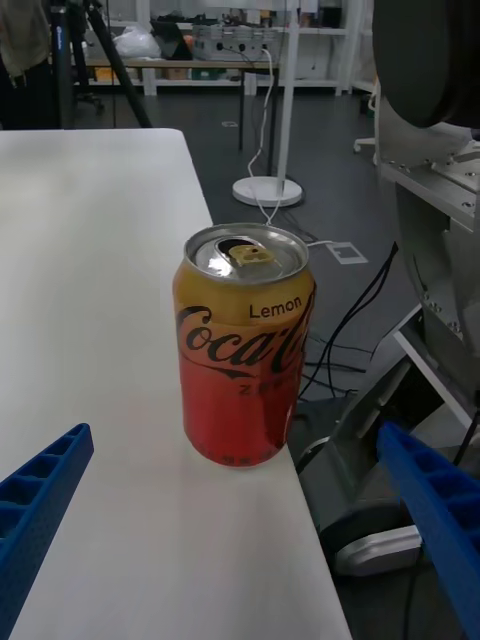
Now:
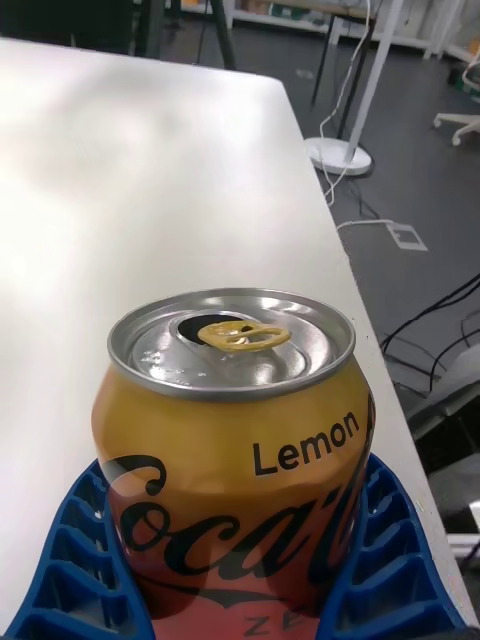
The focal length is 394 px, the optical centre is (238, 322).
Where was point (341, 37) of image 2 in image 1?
[258, 88]
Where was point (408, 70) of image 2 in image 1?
[323, 107]
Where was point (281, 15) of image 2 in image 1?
[200, 77]
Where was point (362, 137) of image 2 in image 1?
[288, 170]
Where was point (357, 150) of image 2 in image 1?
[286, 182]
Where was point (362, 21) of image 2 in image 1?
[267, 72]
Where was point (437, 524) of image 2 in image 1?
[296, 491]
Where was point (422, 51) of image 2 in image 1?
[333, 89]
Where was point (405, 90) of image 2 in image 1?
[323, 124]
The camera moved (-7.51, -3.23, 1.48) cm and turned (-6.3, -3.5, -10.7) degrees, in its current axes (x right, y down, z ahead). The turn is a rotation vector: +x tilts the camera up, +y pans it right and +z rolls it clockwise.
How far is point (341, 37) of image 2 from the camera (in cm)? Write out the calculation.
Same point in image 1: (258, 88)
Lens distortion: small
Without the rotation = (258, 88) rotated by (6.3, 3.5, 10.7) degrees = (336, 34)
Disparity in x = 336 − 341 = -5 px, too small to triangulate
Depth by eye ≈ 417.6 cm
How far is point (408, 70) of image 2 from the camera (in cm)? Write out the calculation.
Same point in image 1: (323, 107)
Lens distortion: small
Without the rotation = (323, 107) rotated by (6.3, 3.5, 10.7) degrees = (402, 67)
Disparity in x = 402 − 408 = -6 px, too small to triangulate
Depth by eye ≈ 430.5 cm
